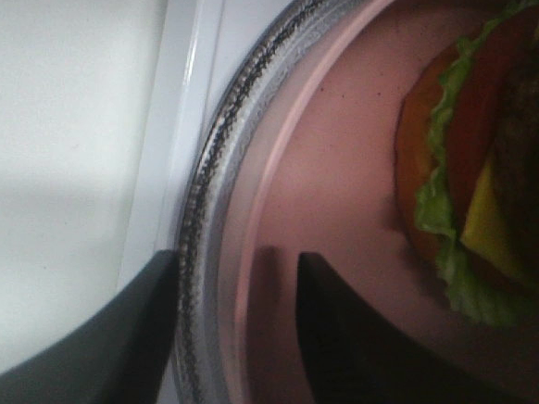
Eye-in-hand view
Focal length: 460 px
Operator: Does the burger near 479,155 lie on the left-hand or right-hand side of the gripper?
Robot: right
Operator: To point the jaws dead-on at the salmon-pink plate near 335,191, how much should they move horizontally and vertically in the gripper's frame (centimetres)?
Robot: 3.0 cm to the right and 0.9 cm up
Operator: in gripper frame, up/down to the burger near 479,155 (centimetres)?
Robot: 3.1 cm up
